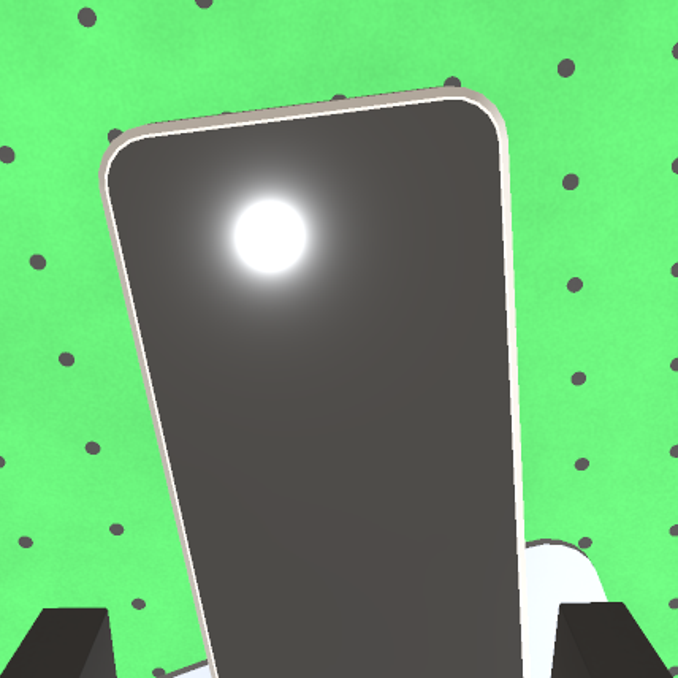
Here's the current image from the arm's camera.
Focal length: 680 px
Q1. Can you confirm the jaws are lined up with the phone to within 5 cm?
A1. Yes.

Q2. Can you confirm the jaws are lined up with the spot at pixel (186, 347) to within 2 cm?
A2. No.

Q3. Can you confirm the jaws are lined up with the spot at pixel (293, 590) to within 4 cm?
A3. Yes.

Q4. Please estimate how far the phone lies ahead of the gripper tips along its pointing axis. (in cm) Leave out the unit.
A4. 3.4

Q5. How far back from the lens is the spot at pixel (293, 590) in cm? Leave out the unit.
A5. 13.9

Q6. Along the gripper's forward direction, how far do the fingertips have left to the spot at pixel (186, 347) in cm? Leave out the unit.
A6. 3.4

